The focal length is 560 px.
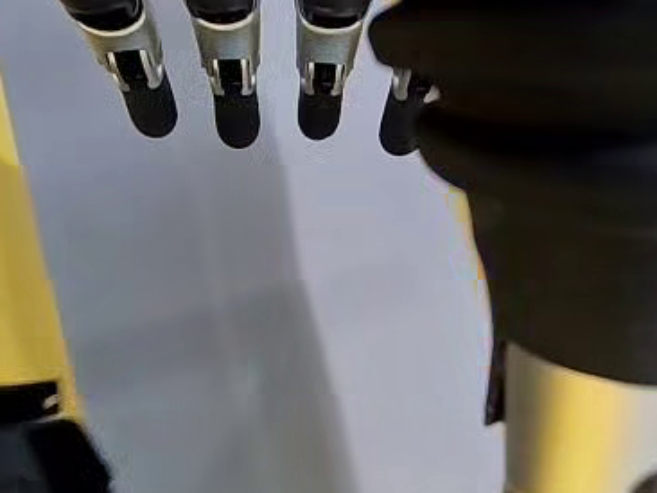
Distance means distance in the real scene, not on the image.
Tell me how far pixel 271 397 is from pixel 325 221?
0.240 metres

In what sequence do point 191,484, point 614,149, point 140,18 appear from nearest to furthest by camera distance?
point 614,149
point 140,18
point 191,484

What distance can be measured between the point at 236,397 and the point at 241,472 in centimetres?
9.5

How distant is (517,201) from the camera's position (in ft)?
0.211

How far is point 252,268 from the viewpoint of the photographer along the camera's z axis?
723mm

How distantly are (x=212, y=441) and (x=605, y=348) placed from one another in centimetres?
68.6

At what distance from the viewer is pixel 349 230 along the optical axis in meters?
0.752

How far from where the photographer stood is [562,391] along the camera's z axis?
0.235ft

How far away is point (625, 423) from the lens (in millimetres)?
70

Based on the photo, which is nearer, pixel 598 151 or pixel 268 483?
pixel 598 151

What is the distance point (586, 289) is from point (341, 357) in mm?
679

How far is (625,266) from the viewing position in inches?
2.42

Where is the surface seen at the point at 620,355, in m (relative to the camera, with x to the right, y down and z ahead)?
(0.032, 0.012, 0.066)

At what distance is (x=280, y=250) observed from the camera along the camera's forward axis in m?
0.733

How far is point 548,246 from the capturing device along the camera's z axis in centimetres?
6.5

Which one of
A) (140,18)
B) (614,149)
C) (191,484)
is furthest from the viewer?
(191,484)

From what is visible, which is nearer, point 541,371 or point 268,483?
point 541,371

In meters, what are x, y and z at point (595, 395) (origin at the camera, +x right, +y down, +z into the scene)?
(0.031, 0.018, 0.070)

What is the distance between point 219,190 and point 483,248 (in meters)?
0.678

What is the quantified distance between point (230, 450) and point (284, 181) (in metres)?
0.355

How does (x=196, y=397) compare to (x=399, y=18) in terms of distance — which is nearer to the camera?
(x=399, y=18)

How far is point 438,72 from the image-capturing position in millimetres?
66

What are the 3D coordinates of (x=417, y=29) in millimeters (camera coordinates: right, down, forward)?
(9, -24, 65)
